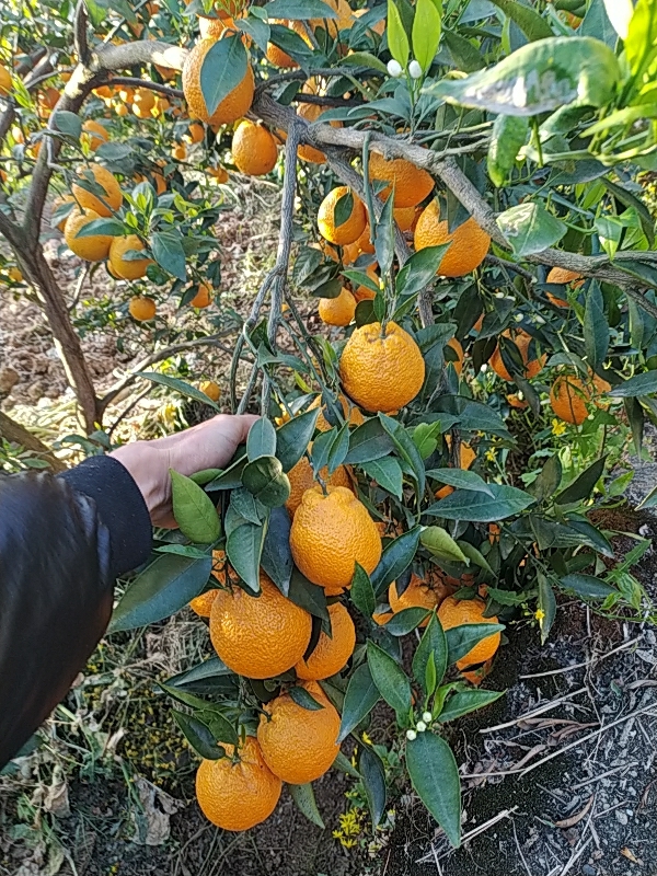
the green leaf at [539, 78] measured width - 3.3 centimetres.
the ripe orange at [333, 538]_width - 6.8 centimetres.
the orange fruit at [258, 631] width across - 7.8 centimetres.
